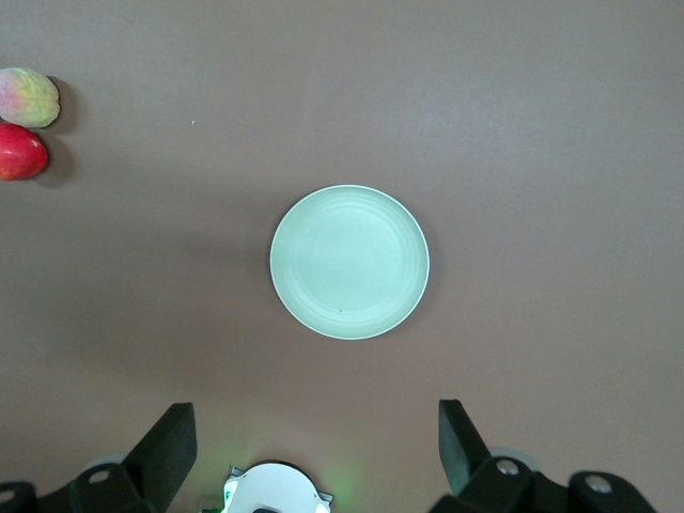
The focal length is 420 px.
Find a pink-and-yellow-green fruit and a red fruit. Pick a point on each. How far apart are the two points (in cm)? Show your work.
Pink-and-yellow-green fruit: pixel (29, 98), depth ≈ 54.3 cm
Red fruit: pixel (22, 149), depth ≈ 55.9 cm
Difference in the image plane ≈ 6.6 cm
Depth difference = 55.9 − 54.3 = 1.6 cm
Distance = √(difference in the image plane² + depth difference²) = √(6.6² + 1.6²) = 6.8 cm
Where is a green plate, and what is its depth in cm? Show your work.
Location: (350, 257)
Edge pixels: (270, 262), (429, 262)
Size in pixels = 429 − 270 = 159 px
Physical size ≈ 22.5 cm
Depth = focal length × physical size / size in pixels = 420 × 22.5 / 159 = 59.4 cm
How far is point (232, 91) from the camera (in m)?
0.567
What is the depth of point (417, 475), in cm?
68.5
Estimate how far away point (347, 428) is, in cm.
67.6
